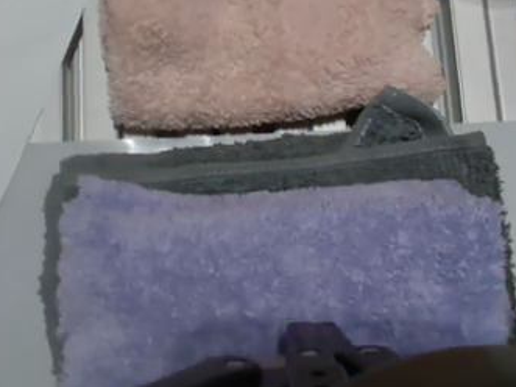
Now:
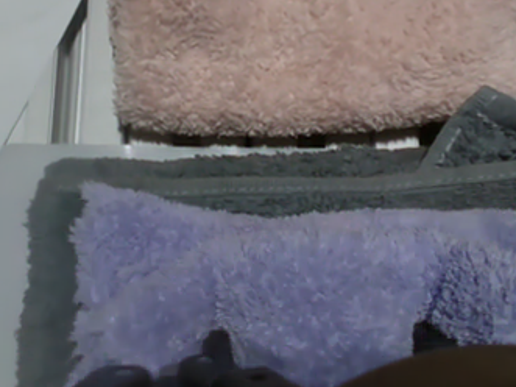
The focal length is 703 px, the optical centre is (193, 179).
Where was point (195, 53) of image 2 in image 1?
[169, 69]
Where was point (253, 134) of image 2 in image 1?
[217, 127]
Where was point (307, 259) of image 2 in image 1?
[250, 223]
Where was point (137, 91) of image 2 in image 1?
[126, 100]
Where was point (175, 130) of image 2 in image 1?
[157, 127]
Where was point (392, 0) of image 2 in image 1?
[315, 19]
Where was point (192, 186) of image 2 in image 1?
[170, 173]
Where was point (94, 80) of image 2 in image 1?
[92, 89]
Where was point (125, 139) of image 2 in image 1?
[120, 135]
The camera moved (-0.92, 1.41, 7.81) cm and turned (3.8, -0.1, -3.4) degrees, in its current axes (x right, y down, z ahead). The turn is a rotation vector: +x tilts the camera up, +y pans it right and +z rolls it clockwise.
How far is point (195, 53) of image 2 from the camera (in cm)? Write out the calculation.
Same point in image 1: (169, 69)
Lens distortion: small
With the camera's turn undone = (169, 69) rotated by (-3.8, 0.1, 3.4) degrees = (176, 115)
Parallax in y = 115 − 53 = 62 px
Pixels from centre = 115 − 179 = -64 px
Depth = (focal length × move down − pixels from centre × move ahead) / parallax = (703 × 1.41 − (-64) × 7.81) / 62 = (991.23 − (-499.84)) / 62 = 1491.07 / 62 = 24.0 cm
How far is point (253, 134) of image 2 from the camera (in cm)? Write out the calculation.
Same point in image 1: (217, 127)
Lens distortion: small
With the camera's turn undone = (217, 127) rotated by (-3.8, 0.1, 3.4) degrees = (220, 175)
Parallax in y = 175 − 134 = 41 px
Pixels from centre = 175 − 179 = -4 px
Depth = (focal length × move down − pixels from centre × move ahead) / parallax = (703 × 1.41 − (-4) × 7.81) / 41 = (991.23 − (-31.24)) / 41 = 1022.47 / 41 = 24.9 cm
